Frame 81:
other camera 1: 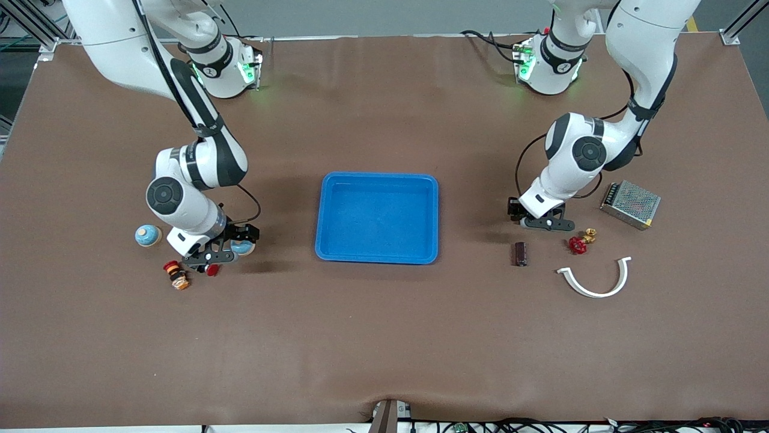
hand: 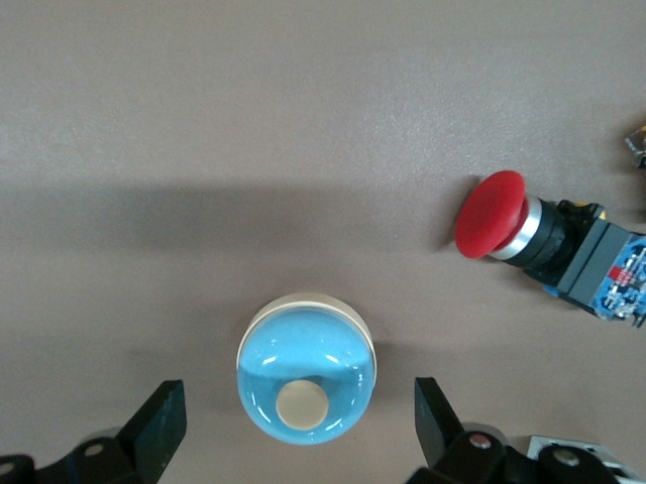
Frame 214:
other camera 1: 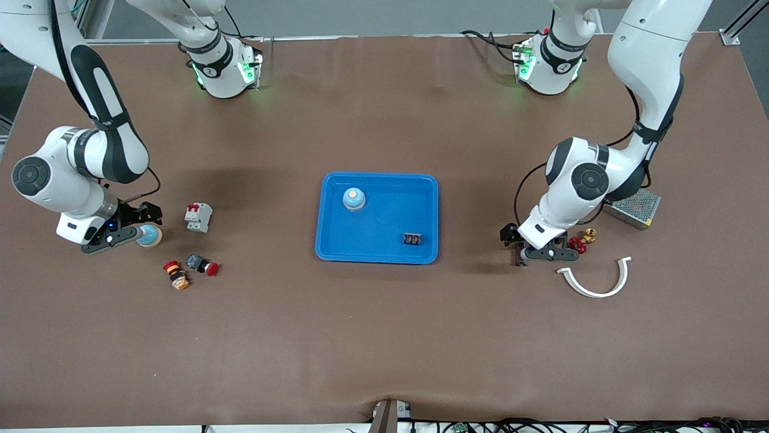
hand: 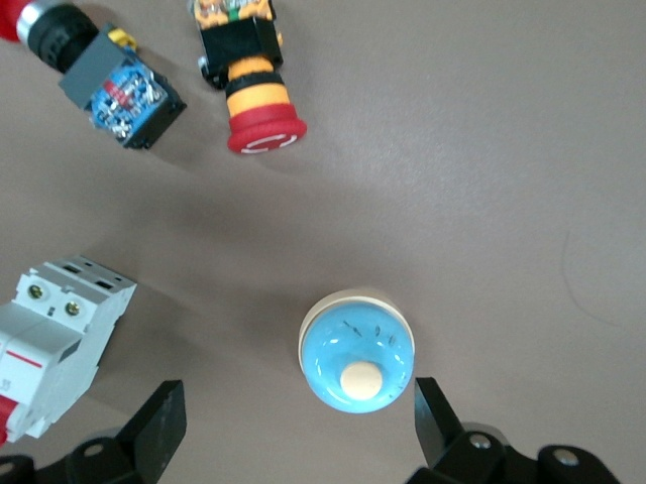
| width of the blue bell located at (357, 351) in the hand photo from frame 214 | 5.9 cm. |
